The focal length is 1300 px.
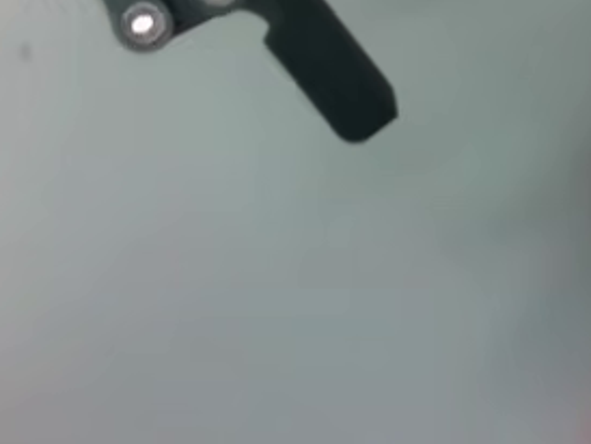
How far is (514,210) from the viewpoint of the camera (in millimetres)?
238

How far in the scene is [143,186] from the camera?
0.257 metres

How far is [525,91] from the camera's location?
242mm

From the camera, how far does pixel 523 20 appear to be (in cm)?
24.4

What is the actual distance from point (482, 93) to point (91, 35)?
0.079 m

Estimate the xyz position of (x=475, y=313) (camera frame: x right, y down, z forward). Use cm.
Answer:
(3.3, 1.7, 23.7)

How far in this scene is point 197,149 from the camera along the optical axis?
0.255 metres

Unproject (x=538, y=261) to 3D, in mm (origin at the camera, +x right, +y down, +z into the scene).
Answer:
(44, 7, 236)

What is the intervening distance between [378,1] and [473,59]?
0.073 feet

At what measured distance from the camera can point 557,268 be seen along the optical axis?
23.5 cm

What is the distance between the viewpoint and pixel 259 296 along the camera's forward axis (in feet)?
0.810

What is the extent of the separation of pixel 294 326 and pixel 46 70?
7.3 cm

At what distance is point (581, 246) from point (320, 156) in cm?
5.2

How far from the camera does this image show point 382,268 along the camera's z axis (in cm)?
24.2

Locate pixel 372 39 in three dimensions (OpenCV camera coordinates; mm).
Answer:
(15, -35, 251)

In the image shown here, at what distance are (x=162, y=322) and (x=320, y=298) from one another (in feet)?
0.098

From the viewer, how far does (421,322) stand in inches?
9.41

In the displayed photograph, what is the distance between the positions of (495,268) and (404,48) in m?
0.046
